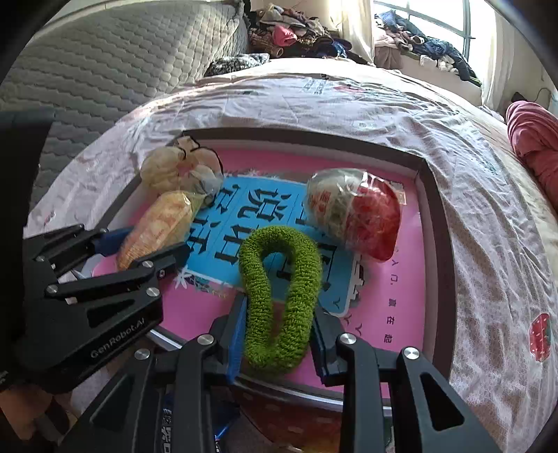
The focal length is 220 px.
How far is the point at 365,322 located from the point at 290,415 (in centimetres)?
7.3

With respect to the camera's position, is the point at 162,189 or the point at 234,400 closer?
the point at 234,400

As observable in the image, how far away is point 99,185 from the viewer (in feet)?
0.81

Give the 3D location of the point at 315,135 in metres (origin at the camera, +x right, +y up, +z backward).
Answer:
(0.041, 0.112, -0.202)

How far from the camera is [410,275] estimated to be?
0.13m

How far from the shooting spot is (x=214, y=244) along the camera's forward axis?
0.534 feet

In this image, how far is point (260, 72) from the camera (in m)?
0.60

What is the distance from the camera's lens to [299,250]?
4.52 inches

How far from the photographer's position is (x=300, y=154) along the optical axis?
21.8cm

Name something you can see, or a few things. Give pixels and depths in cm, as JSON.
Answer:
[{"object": "packet", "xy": [160, 223], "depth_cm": 14.1}, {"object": "green fuzzy scrunchie", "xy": [258, 278], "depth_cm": 11.3}]

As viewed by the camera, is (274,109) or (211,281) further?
(274,109)

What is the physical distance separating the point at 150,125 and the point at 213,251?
0.39 meters

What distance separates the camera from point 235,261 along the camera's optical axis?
0.501 feet

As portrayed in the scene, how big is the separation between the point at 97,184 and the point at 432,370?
0.43 meters

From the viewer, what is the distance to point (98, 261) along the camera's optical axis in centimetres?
15.7

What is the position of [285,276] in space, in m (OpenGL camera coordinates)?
(0.006, -0.023, -0.141)
